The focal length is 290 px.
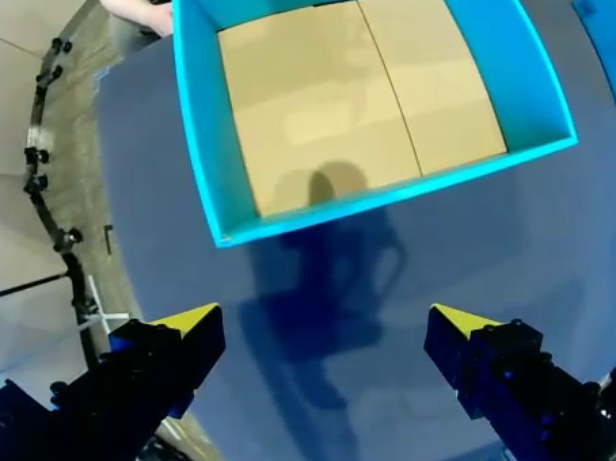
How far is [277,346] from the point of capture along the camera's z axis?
0.379 meters

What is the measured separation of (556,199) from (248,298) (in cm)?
49.6

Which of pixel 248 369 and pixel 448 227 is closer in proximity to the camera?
pixel 448 227

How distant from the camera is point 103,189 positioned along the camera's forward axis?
1.161m

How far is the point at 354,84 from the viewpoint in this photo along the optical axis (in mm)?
329

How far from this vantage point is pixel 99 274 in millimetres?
1205

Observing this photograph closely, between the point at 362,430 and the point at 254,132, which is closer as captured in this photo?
the point at 254,132

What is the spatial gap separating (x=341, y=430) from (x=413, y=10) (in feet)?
2.201

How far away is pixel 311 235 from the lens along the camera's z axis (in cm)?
35.8

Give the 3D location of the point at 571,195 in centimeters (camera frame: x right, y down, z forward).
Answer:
(44.1, -4.4, 32.7)

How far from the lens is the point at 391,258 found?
356 millimetres

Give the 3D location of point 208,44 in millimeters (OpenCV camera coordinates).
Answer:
(-128, -225, 284)

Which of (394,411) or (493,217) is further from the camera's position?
(394,411)

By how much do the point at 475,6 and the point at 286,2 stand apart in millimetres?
262

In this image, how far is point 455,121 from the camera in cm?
32.6

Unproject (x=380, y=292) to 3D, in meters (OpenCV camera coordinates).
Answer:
(0.093, 0.082, 0.361)

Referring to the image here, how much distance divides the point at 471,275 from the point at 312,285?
0.221 meters

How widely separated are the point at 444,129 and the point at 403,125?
5.8 centimetres

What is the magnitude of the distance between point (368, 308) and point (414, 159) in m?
0.203

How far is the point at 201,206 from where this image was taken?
0.362 m

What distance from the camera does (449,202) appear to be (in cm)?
34.3
